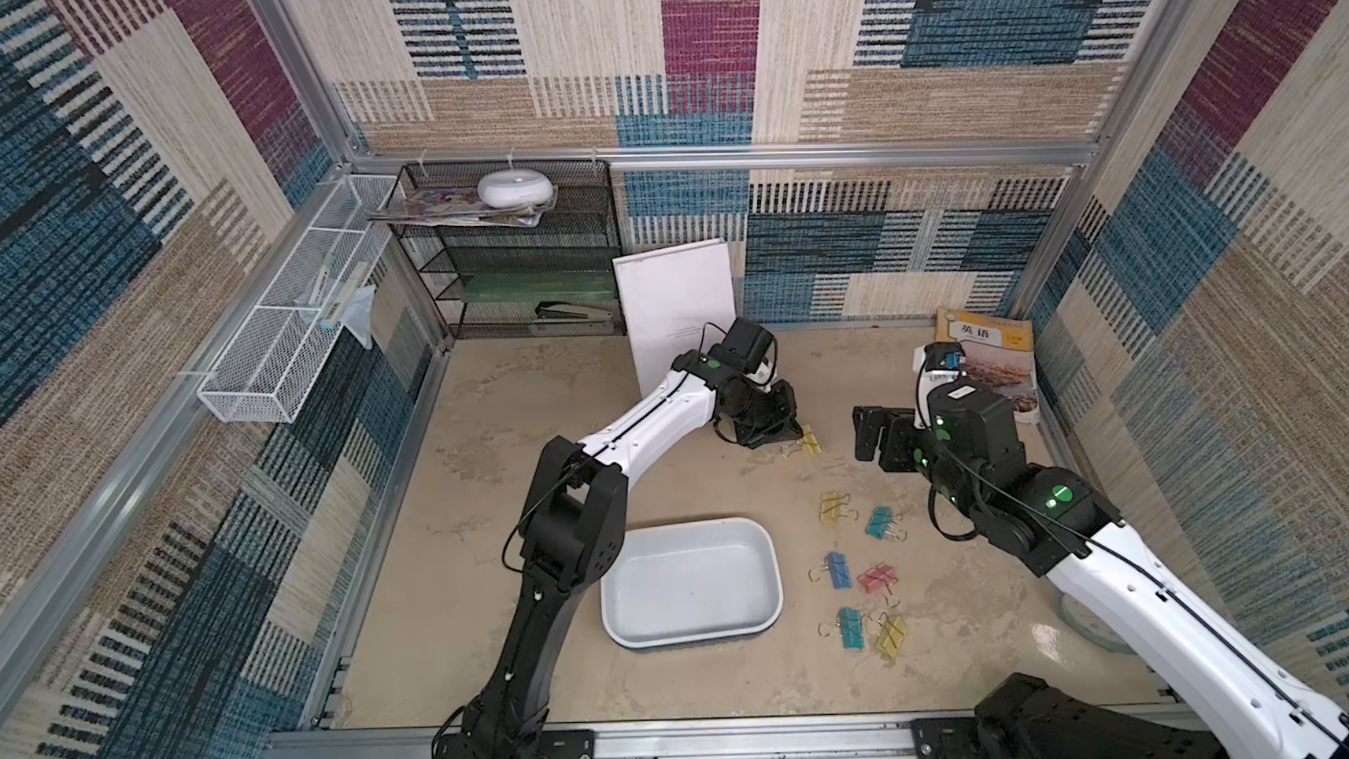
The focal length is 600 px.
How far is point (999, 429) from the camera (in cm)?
51.6
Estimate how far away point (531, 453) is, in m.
1.045
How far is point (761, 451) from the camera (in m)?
1.042
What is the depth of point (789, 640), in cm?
84.9
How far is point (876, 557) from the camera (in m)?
0.925
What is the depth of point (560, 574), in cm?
58.5
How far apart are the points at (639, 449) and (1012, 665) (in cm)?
62.2
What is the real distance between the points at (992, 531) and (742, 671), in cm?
45.7
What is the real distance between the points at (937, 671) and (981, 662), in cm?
6.3
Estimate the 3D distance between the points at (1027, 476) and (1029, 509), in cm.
7.7
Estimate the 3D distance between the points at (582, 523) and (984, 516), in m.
0.364
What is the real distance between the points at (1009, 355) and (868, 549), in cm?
51.4
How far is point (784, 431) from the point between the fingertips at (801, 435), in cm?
8.2
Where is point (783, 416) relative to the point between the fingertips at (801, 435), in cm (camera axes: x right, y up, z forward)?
-4.0, 3.3, -9.0
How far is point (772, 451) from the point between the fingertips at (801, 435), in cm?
12.8
